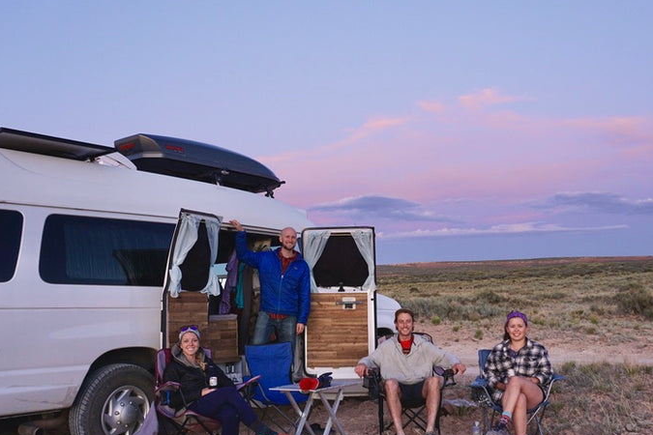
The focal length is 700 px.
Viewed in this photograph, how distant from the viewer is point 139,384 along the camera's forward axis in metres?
6.18

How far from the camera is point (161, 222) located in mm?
6783

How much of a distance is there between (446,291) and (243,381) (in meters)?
29.2

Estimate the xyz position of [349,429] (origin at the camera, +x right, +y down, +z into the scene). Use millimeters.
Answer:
(239, 2154, 7159)

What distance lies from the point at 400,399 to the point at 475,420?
123cm

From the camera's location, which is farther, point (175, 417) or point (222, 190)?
point (222, 190)

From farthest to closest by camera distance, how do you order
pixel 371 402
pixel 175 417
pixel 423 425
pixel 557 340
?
pixel 557 340 → pixel 371 402 → pixel 423 425 → pixel 175 417

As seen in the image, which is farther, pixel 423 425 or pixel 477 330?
pixel 477 330

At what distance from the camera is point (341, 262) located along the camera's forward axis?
8384 millimetres

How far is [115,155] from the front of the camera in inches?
265

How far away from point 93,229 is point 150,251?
66 cm

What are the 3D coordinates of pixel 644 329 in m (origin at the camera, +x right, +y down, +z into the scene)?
(7.26, 2.55, 15.81)

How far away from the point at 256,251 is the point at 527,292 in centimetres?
2432

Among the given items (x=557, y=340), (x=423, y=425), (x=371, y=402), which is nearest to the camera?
(x=423, y=425)

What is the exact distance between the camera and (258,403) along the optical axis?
7.16 metres

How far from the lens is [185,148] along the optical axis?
24.8 feet

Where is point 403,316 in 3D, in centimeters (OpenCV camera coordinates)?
(72, 92, 651)

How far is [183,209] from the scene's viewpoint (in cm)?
671

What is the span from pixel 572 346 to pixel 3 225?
1115 centimetres

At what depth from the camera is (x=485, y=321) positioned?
19139mm

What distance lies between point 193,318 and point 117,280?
2.69 ft

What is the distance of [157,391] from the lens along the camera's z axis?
569 cm

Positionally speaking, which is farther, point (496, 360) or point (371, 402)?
point (371, 402)
